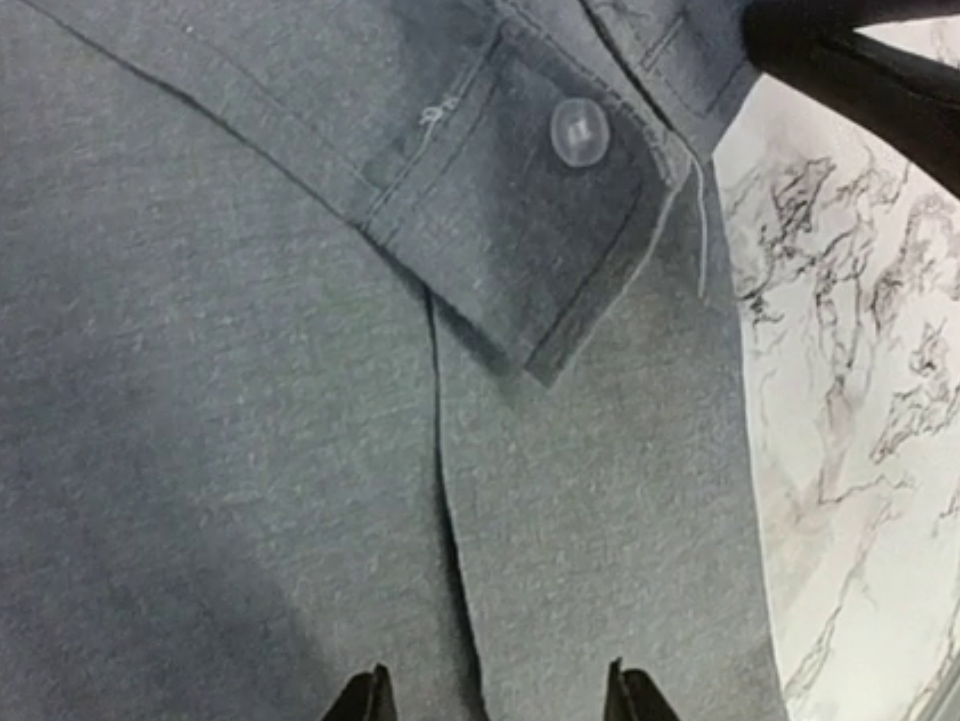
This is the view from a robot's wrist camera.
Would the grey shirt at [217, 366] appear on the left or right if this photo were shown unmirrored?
Left

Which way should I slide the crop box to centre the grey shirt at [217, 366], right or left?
Left

